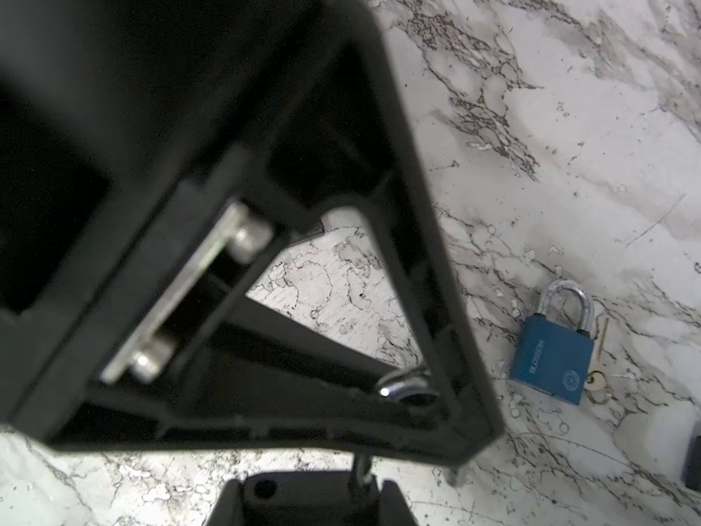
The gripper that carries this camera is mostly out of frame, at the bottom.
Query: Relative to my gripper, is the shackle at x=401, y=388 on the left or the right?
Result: Right, that's it.
